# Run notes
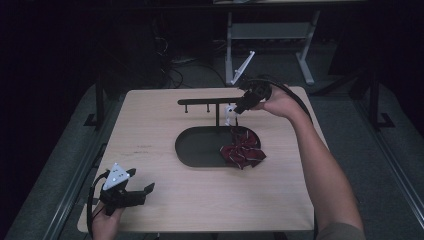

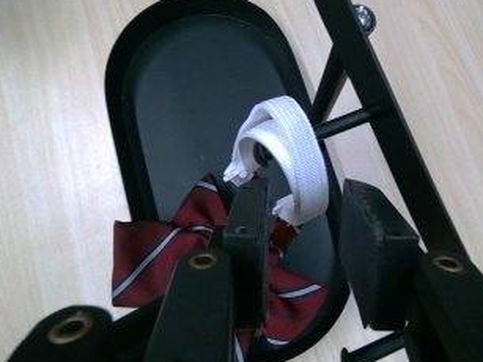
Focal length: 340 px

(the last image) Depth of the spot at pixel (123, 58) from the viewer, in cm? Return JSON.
{"answer_cm": 30.6}
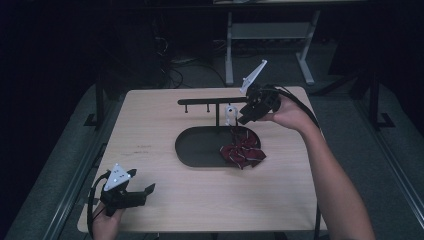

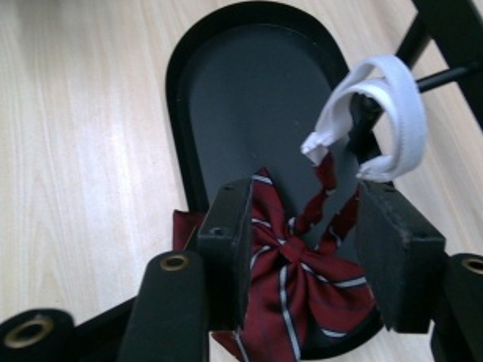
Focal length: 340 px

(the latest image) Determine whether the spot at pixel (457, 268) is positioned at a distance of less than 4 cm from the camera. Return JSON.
{"answer": false}
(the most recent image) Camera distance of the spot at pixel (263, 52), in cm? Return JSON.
{"answer_cm": 32.1}
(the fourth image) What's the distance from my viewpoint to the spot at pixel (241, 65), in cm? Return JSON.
{"answer_cm": 32.0}
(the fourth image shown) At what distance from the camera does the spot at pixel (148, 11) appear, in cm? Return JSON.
{"answer_cm": 35.1}
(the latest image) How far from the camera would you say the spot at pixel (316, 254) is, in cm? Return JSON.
{"answer_cm": 23.2}
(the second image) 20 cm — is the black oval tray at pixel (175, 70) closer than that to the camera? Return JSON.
{"answer": false}
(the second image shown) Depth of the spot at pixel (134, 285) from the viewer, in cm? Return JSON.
{"answer_cm": 24.3}
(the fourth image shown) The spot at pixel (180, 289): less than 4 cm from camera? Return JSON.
{"answer": false}
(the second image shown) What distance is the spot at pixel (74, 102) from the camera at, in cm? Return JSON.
{"answer_cm": 31.0}
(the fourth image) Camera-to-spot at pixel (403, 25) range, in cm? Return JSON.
{"answer_cm": 31.9}
